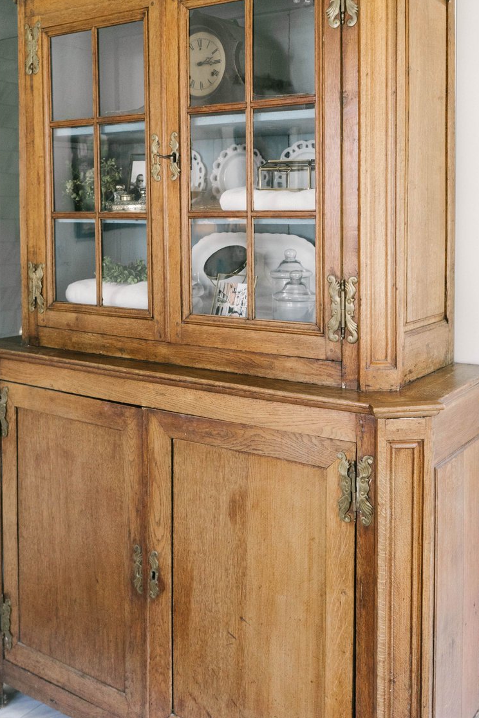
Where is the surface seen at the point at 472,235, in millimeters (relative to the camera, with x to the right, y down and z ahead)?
(545, -290, 2020)

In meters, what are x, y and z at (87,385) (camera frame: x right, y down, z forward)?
(-0.37, 0.07, 2.09)

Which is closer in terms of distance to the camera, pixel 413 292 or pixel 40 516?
pixel 413 292

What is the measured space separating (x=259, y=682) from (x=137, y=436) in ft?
2.00

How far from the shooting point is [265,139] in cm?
183

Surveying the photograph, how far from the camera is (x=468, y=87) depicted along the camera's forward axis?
1.98 metres

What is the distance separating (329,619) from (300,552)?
142mm

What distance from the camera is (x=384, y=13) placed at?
1.66 meters

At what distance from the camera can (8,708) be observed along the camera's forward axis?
8.00 ft

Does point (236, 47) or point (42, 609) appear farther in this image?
point (42, 609)

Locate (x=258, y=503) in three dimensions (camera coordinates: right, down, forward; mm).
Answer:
(40, 308, 1822)

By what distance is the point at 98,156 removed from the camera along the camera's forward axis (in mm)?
2135

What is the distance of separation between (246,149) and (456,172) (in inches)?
20.5

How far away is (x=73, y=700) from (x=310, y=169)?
4.81ft

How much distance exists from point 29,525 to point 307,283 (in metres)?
1.05

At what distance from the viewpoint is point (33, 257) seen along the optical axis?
230 cm

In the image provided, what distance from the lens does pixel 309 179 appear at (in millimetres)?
1787

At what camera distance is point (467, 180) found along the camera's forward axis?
79.2 inches

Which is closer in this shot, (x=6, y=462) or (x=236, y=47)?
(x=236, y=47)

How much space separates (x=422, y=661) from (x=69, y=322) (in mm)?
1194

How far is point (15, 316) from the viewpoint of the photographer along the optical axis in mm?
3205
